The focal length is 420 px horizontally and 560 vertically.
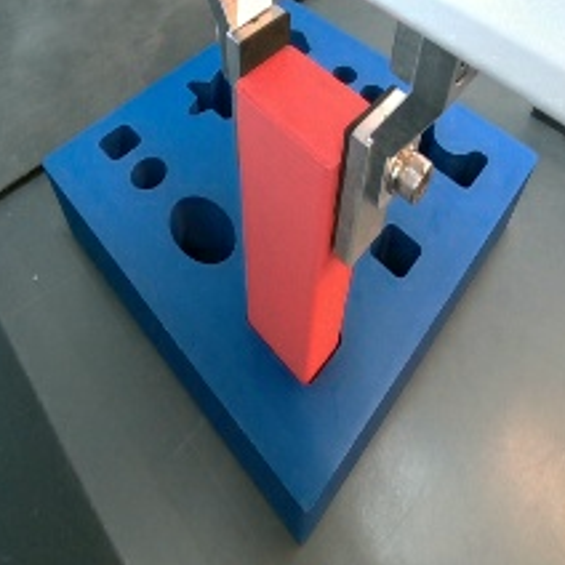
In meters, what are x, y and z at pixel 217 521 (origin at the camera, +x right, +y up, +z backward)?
(-0.033, -0.091, -0.213)

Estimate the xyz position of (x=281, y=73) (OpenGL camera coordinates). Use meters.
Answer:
(0.000, 0.050, -0.132)

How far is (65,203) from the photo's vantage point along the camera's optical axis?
26.1cm

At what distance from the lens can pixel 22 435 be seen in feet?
0.678

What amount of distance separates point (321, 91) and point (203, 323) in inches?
4.45

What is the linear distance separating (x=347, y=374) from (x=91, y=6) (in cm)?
31.2

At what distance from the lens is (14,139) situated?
0.313 meters

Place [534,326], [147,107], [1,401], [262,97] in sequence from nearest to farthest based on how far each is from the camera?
[262,97] < [1,401] < [534,326] < [147,107]

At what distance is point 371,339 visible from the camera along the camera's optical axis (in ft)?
0.676

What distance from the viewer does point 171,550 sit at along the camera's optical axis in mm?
207

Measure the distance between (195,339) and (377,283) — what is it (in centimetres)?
9.6

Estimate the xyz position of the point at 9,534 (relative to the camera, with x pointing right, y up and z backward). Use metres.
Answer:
(-0.104, -0.072, -0.157)

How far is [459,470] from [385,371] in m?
0.070

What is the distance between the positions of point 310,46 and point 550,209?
0.676 ft

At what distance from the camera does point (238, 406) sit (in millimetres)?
188

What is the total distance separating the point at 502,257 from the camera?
293 mm

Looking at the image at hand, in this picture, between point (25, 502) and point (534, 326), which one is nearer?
point (25, 502)

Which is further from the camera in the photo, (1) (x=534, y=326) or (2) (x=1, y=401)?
(1) (x=534, y=326)

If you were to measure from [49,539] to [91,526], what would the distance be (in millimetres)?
35

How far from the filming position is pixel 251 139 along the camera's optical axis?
135mm

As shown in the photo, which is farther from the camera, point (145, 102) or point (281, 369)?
point (145, 102)

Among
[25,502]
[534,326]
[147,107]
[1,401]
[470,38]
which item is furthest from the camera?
[147,107]

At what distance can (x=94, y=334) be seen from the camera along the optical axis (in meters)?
0.262
